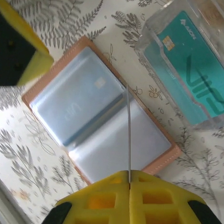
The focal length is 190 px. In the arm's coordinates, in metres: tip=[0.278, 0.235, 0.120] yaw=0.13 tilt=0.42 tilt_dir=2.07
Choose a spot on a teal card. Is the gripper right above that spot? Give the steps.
Teal card: pixel (197, 70)
Where the gripper would land: (143, 139)
Error right in the picture ~ 0.048 m
Error up in the picture ~ 0.063 m
Picture right, in the arm's axes = (cos(yaw), sin(yaw)) = (cos(0.13), sin(0.13)) = (0.992, 0.130)
Picture up, in the arm's axes = (-sin(yaw), cos(yaw)) = (-0.130, 0.992)
Move = error right * picture right + error up * picture up = 0.048 * (0.992, 0.130) + 0.063 * (-0.130, 0.992) = (0.039, 0.069) m
Target = tip + move = (0.278, 0.235) + (0.039, 0.069) = (0.317, 0.304) m
Distance to move = sqrt(0.039**2 + 0.069**2) = 0.079 m
Lined up (within 0.02 m)? 0.079 >= 0.02, so no
